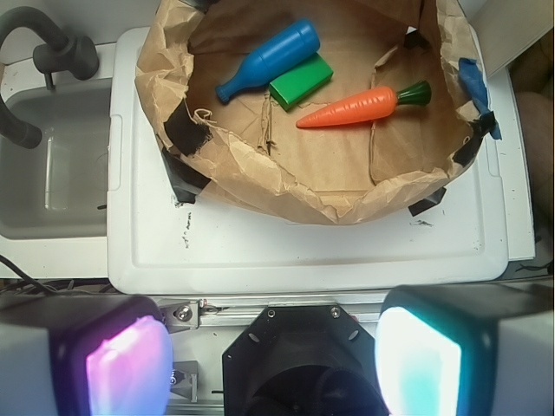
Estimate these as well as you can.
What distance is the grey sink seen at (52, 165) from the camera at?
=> 13.4 in
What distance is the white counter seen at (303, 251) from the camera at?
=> 11.2 in
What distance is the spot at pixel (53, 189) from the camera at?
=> 13.3 in
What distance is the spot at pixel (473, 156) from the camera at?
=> 6.5 in
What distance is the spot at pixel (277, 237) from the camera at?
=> 11.3 in
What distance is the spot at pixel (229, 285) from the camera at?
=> 11.1 in
